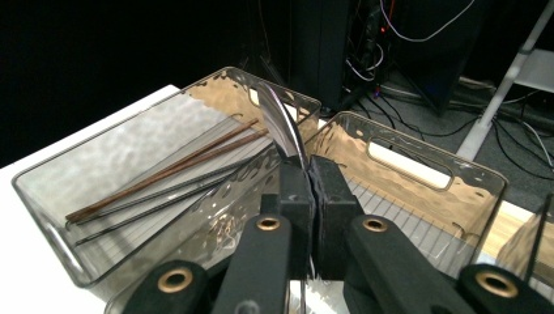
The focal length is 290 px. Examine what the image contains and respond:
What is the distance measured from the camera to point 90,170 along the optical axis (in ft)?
0.98

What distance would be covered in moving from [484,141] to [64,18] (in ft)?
5.58

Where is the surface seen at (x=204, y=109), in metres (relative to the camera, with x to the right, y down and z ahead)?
(-0.097, -0.064, 0.384)

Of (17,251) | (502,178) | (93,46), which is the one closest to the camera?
(502,178)

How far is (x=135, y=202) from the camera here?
1.033ft

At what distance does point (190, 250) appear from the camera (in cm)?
23.9

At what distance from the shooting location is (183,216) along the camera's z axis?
213 mm

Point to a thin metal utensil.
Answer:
[282, 124]

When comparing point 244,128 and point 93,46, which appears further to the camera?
point 93,46

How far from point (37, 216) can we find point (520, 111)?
1940 mm

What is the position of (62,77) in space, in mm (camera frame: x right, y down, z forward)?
(-569, -209, 747)

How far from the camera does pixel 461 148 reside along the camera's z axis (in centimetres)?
131.2

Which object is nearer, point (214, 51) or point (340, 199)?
point (340, 199)

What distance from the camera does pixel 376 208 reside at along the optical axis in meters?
0.29

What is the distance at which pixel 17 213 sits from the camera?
0.32 m

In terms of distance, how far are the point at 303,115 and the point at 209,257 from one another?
0.599 feet

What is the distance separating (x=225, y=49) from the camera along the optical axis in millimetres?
1222

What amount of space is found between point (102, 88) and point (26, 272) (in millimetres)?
719
